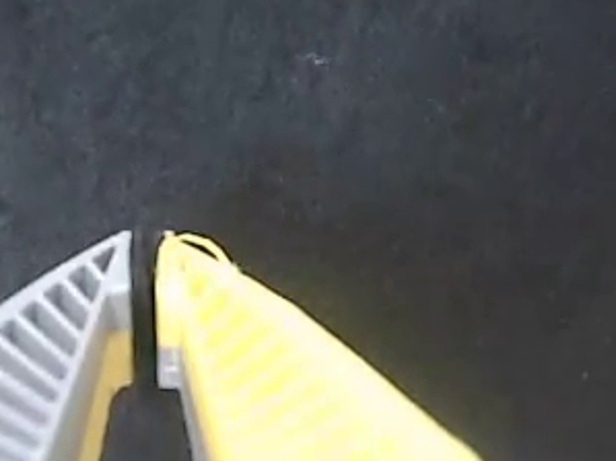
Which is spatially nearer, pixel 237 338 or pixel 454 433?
pixel 237 338

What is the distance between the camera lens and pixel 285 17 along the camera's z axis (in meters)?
0.144

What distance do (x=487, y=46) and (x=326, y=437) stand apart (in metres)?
0.078

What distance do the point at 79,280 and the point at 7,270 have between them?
0.030 meters

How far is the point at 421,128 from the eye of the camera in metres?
0.149

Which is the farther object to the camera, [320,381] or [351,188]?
[351,188]

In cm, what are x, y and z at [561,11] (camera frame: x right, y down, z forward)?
(4.0, -3.5, 15.0)

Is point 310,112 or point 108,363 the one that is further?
point 310,112

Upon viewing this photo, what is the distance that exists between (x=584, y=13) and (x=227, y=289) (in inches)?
2.96

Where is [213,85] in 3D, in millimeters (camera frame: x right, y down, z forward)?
(-14, -22, 143)

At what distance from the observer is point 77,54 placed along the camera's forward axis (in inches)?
5.50

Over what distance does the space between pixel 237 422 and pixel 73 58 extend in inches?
2.71

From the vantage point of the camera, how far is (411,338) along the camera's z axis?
0.495ft

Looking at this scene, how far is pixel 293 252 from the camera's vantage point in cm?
14.7

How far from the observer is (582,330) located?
155 millimetres

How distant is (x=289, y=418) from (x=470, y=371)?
2.44 inches

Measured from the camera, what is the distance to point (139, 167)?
0.468 feet

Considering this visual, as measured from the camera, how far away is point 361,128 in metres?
0.147

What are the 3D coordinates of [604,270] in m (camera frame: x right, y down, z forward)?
(0.046, 0.006, 0.155)

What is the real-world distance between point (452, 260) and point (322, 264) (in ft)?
0.066

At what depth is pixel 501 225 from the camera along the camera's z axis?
0.152 m
